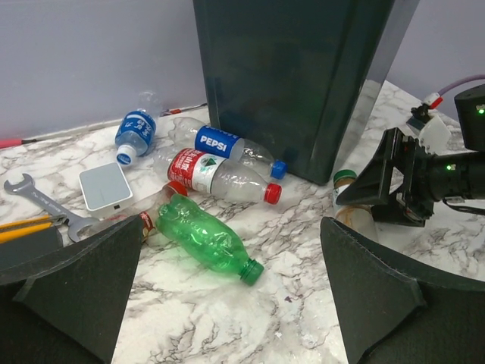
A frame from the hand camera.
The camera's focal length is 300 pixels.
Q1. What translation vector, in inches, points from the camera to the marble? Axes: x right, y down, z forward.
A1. (-2.7, 6.2, 14.2)

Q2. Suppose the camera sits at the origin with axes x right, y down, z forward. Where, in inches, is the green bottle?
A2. (-1.9, 2.7, 14.9)

